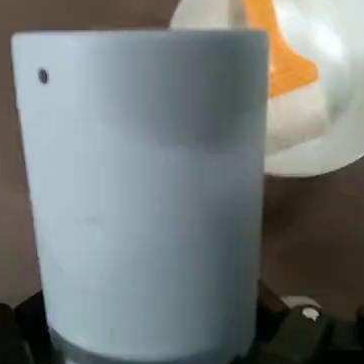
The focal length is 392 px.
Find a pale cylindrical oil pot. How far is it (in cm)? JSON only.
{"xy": [146, 185], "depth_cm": 7.2}
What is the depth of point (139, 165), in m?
0.071
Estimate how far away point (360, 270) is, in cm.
21.9
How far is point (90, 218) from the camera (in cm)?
7.6
